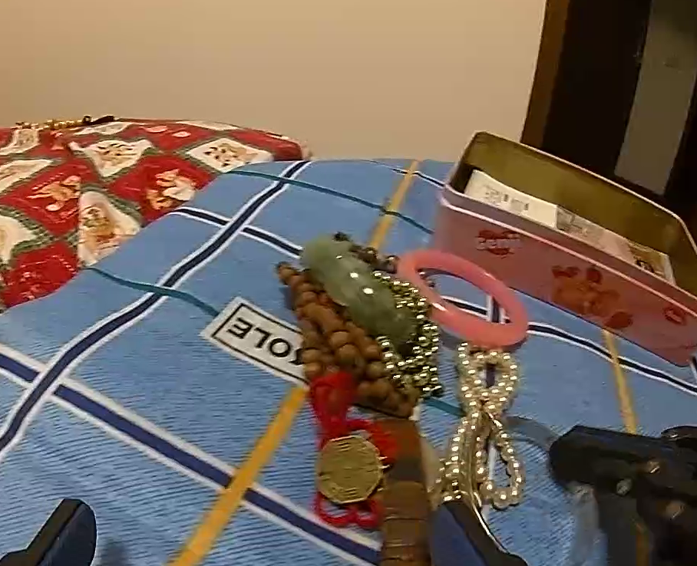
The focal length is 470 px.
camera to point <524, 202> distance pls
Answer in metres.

0.39

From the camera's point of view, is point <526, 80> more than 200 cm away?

No

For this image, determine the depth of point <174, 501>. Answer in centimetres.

13

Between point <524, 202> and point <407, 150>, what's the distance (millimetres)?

1065

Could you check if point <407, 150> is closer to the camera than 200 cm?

Yes

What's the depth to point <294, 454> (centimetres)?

16

